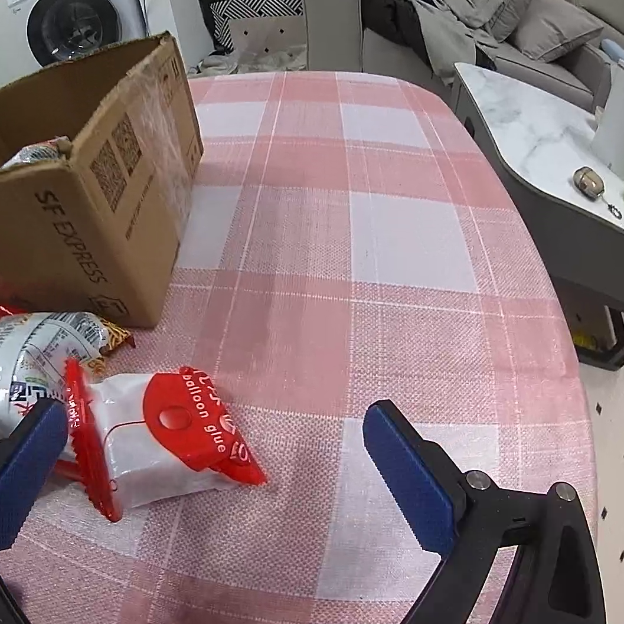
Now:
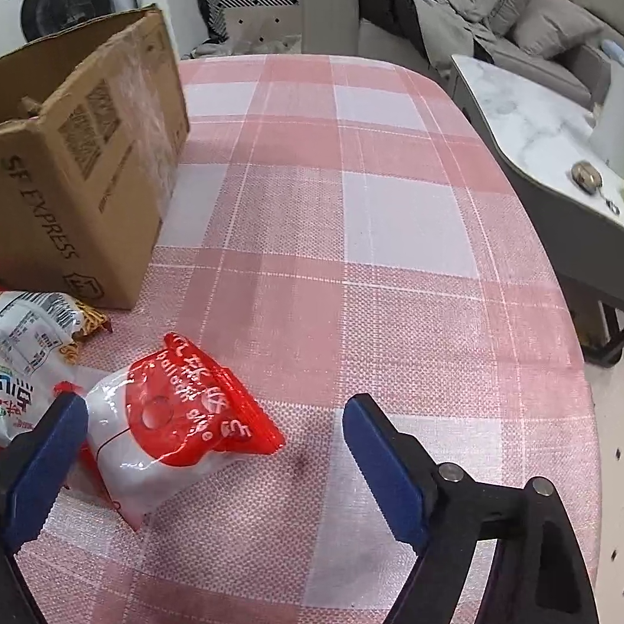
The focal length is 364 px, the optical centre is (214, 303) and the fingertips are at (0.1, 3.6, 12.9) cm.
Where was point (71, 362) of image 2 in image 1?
[98, 375]
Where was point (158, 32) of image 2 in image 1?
[172, 60]
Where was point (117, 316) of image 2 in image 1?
[141, 333]
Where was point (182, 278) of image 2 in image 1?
[201, 298]
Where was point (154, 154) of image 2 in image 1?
[172, 181]
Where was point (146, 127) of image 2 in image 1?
[164, 156]
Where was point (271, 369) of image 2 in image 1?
[285, 383]
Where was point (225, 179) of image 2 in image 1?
[239, 201]
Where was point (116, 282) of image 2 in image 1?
[139, 303]
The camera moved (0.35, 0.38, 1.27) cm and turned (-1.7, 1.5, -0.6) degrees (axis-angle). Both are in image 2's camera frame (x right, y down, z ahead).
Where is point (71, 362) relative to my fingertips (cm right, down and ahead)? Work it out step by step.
In image 1: (98, 375)
Lens distortion: too large to triangulate
Estimated depth ~ 14.1 cm
Right of the camera ~ -5.9 cm
Down from the camera ~ 2.4 cm
Offset = (right, down, depth) - fingertips = (-5.9, 2.4, 14.1) - (0.1, 3.6, 12.9) = (-6.0, -1.2, 1.2) cm
Between the fingers? no
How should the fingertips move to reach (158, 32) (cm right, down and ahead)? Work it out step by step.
In image 1: (172, 60)
Lens distortion: too large to triangulate
Estimated depth ~ 15.8 cm
Right of the camera ~ -3.1 cm
Down from the camera ~ -15.0 cm
Offset = (right, down, depth) - fingertips = (-3.1, -15.0, 15.8) - (0.1, 3.6, 12.9) = (-3.2, -18.6, 2.9) cm
Between the fingers? no
